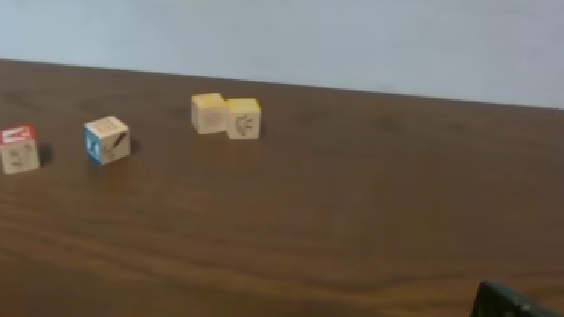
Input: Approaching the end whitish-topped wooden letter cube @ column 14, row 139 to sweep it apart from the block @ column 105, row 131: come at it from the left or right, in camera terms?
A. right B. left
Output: A
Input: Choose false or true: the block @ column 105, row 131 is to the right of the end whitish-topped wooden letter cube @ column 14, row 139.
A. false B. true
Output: B
